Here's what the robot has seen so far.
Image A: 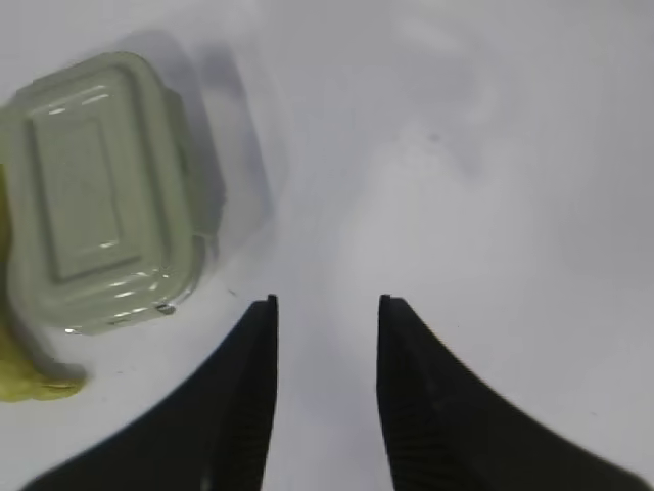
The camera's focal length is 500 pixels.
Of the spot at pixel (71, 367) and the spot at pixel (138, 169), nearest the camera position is the spot at pixel (138, 169).
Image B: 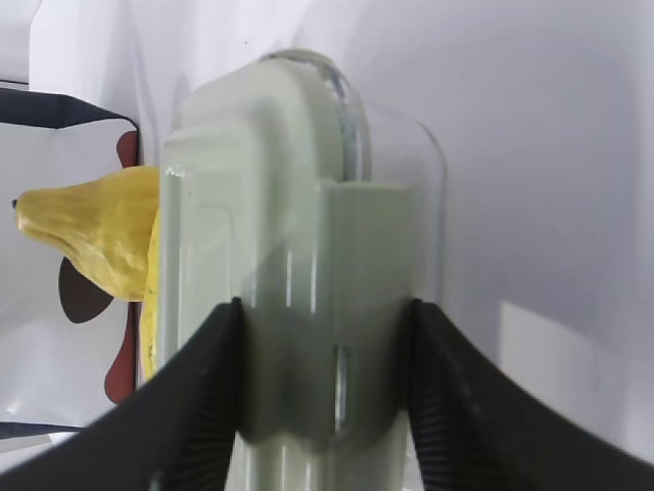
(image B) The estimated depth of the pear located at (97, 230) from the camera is 24.7 centimetres.
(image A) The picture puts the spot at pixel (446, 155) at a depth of 29.2 centimetres.
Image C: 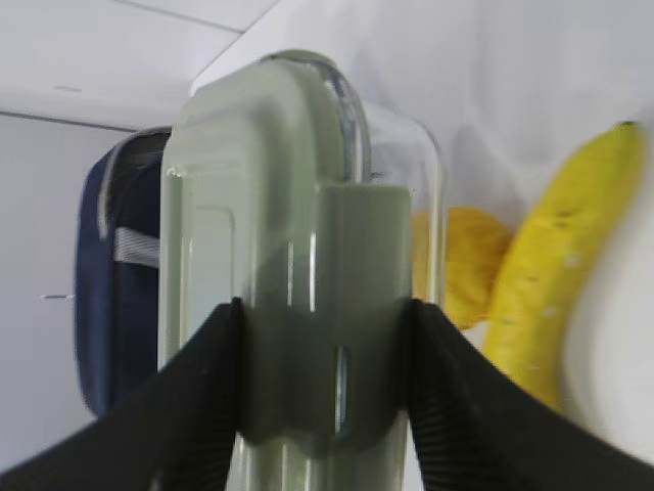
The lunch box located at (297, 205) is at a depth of 10.8 centimetres.
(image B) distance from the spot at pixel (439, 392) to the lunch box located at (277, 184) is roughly 5.5 centimetres
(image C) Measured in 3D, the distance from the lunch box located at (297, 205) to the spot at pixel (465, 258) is 19.3 centimetres.
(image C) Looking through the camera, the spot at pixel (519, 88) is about 30.6 centimetres away.
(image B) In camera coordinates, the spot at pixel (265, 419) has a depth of 11.2 centimetres.
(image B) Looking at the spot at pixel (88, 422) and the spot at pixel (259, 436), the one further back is the spot at pixel (88, 422).
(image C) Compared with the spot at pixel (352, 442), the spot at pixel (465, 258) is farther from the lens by 17.7 centimetres.
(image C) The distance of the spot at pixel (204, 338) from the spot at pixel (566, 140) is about 25.0 centimetres.
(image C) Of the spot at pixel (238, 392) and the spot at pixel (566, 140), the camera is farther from the spot at pixel (566, 140).
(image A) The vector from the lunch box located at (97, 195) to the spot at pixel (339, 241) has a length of 13.4 centimetres.
